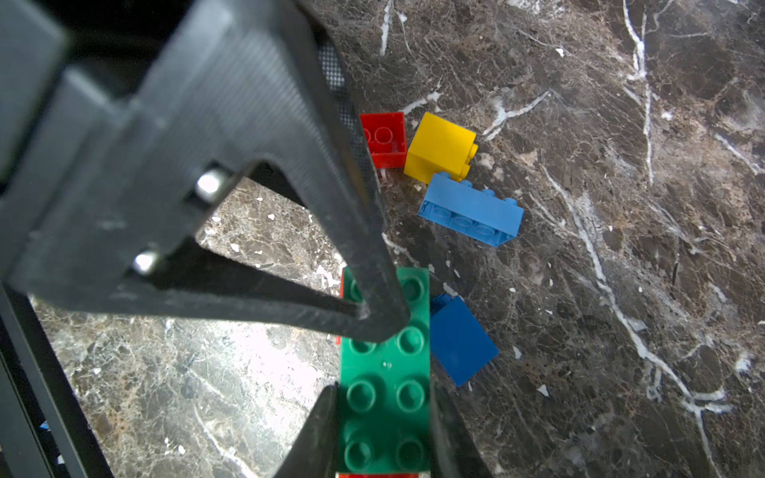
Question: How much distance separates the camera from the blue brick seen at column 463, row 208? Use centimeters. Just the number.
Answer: 17.5

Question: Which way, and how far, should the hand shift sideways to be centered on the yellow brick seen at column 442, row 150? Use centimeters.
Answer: 4.2 right

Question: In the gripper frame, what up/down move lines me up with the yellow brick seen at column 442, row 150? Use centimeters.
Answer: 6.1 up

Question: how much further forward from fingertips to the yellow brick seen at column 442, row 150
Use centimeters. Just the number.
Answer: 12.7

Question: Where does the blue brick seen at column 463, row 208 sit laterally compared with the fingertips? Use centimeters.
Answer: 5.4 right

